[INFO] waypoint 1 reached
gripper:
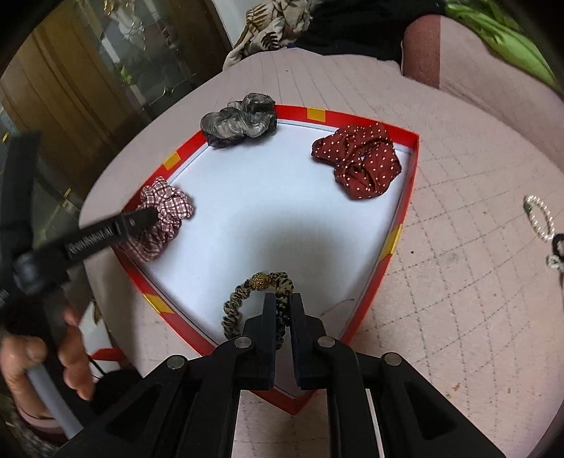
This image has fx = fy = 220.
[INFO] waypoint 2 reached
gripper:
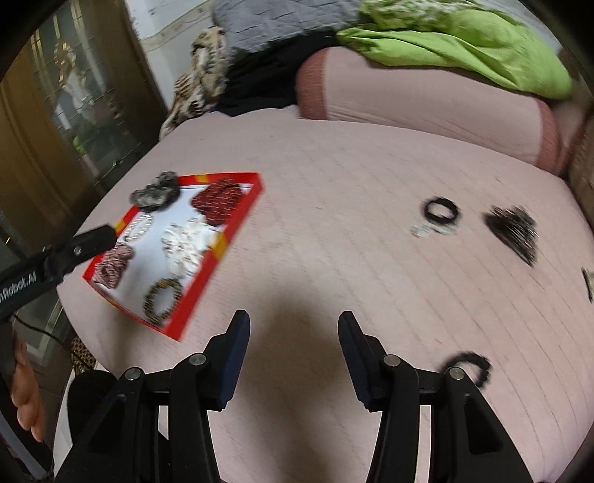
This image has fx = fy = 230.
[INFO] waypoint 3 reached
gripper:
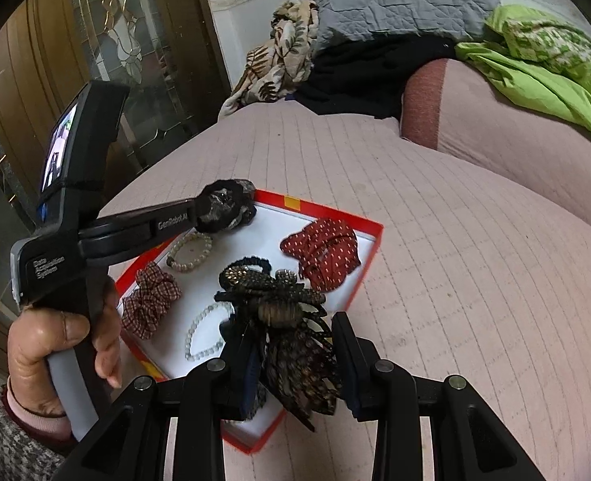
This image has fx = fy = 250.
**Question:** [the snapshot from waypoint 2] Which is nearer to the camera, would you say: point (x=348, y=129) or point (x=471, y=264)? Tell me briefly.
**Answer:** That's point (x=471, y=264).

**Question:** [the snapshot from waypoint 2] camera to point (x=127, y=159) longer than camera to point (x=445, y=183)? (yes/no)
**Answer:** Yes

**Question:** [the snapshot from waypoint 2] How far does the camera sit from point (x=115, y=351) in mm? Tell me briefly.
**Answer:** It's roughly 218 mm from the lens.

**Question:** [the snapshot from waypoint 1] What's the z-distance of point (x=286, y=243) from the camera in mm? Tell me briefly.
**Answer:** Roughly 167 mm from the viewpoint.

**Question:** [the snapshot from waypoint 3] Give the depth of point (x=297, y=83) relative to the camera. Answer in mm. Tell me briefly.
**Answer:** Close to 674 mm.

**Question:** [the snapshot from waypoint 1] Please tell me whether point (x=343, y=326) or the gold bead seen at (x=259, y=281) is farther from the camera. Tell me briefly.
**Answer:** That's the gold bead seen at (x=259, y=281).

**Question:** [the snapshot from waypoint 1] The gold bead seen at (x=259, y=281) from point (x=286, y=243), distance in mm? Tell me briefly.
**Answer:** I get 37 mm.

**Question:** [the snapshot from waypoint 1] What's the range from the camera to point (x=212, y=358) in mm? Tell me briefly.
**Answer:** Estimated at 64 mm.

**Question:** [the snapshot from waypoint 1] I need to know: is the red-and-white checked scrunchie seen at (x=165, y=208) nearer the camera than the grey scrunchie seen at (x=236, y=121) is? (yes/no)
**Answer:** Yes

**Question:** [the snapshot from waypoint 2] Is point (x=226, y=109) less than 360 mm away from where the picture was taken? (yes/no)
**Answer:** No

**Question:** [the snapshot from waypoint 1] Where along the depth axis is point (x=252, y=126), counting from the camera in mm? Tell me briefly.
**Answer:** Its depth is about 216 mm.

